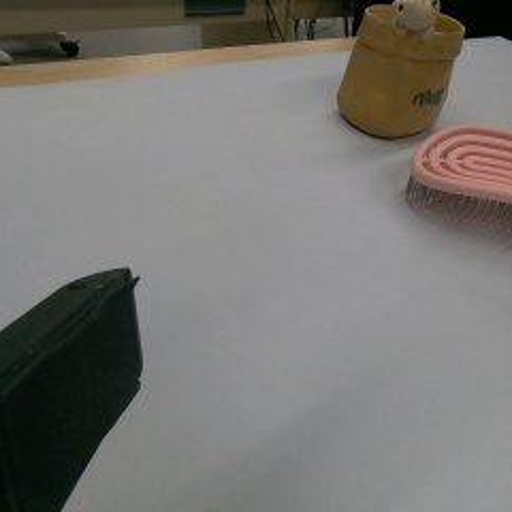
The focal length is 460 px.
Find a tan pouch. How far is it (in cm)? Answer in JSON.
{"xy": [393, 90], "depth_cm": 32.6}
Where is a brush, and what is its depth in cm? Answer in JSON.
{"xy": [498, 178], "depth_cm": 27.1}
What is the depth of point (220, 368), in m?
0.179
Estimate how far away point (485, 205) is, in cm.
28.2
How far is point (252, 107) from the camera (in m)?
0.360
